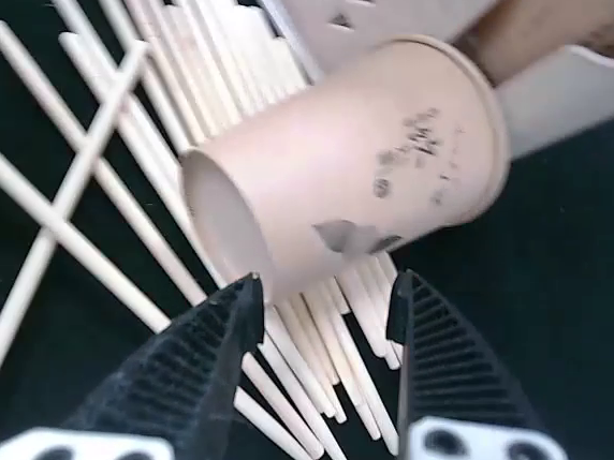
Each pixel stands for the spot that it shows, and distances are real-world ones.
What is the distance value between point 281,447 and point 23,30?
0.582ft

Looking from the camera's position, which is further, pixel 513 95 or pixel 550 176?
pixel 550 176

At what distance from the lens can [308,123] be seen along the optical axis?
140mm

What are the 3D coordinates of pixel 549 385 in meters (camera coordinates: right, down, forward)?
(0.111, 0.071, 0.228)

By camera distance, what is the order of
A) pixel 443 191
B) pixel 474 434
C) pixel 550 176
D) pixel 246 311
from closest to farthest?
pixel 474 434 → pixel 246 311 → pixel 443 191 → pixel 550 176

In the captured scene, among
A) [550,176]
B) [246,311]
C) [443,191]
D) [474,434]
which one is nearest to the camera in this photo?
[474,434]

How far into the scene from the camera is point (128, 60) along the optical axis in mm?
183

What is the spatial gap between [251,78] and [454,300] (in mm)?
131

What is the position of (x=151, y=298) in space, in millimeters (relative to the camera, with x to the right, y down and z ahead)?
(-55, 24, 172)

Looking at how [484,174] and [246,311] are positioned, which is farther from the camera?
[484,174]

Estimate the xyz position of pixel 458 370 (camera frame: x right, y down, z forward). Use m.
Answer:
(0.029, 0.027, 0.095)

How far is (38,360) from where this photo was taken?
0.510 ft

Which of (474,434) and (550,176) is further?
(550,176)

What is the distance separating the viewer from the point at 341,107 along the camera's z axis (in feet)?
0.470

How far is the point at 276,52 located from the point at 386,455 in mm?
171

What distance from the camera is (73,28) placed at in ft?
0.592

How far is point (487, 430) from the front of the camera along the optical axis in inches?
3.12

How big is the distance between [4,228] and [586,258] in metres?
0.261

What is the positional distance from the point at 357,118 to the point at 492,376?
80 millimetres

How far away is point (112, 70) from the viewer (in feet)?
0.593

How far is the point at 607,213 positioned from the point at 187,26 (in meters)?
0.233

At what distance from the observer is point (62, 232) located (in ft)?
0.527

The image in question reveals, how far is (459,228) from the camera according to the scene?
0.228m
